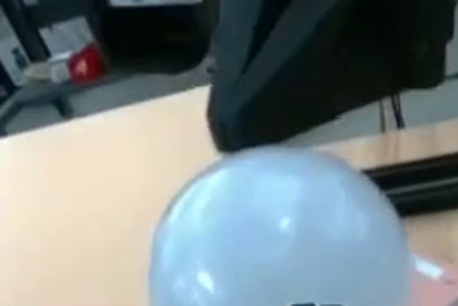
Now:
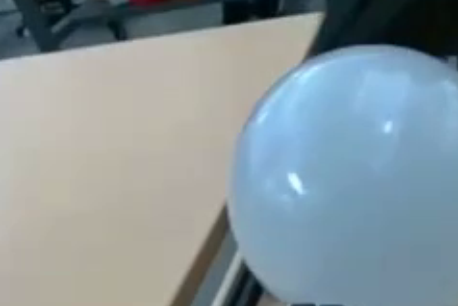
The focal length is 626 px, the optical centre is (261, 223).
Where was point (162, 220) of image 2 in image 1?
[122, 296]
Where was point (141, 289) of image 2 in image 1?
out of view
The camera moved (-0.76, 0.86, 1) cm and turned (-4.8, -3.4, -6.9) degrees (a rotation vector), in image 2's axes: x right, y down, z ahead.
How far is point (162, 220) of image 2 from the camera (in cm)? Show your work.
In image 1: (122, 296)
Lens distortion: small
With the camera's turn undone = (122, 296) rotated by (4.8, 3.4, 6.9) degrees = (157, 228)
Disparity in y = 228 - 220 = 8 px, too small to triangulate
Depth by eye ~ 64.1 cm
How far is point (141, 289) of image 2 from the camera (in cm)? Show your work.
In image 1: out of view, so can't triangulate
Depth by eye ~ 56.0 cm
